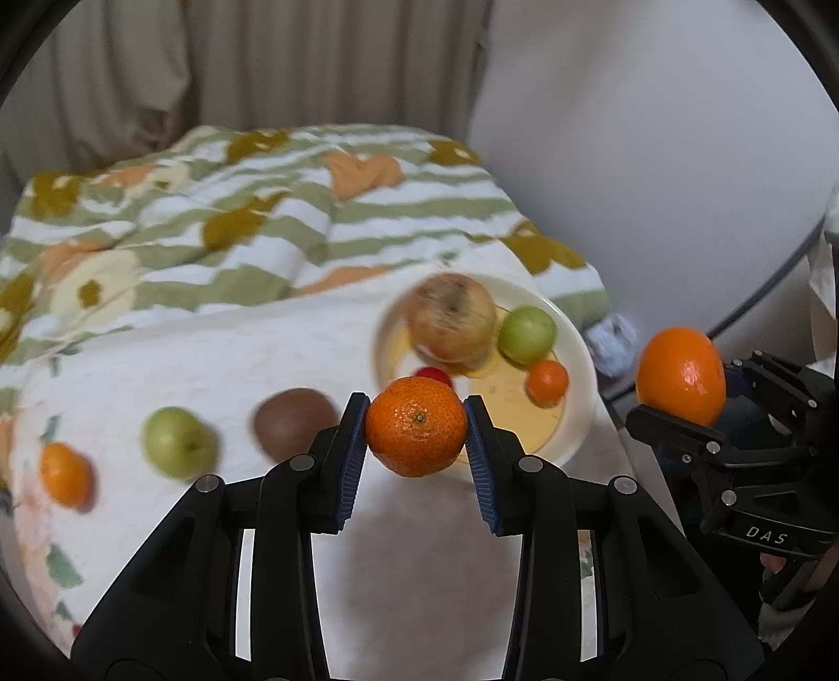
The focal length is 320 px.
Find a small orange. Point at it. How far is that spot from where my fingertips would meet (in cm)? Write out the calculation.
Where the fingertips would meet: pixel (416, 404), depth ≈ 13.1 cm
Small orange: pixel (415, 426), depth ≈ 9.3 cm
Forward = object depth - fingertip depth = 9.3 - 13.1 = -3.8 cm
Right of the fingertips ≈ -0.1 cm
Down from the fingertips ≈ -0.3 cm
Straight-line distance = sqrt(forward^2 + right^2 + down^2) = sqrt((-3.8)^2 + (-0.1)^2 + (-0.3)^2) = 3.8 cm
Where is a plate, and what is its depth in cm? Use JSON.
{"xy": [555, 434], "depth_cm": 24.1}
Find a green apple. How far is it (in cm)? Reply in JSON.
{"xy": [182, 445], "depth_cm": 16.0}
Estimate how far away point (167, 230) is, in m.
0.553
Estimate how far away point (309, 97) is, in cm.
98.5
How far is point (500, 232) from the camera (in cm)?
71.1
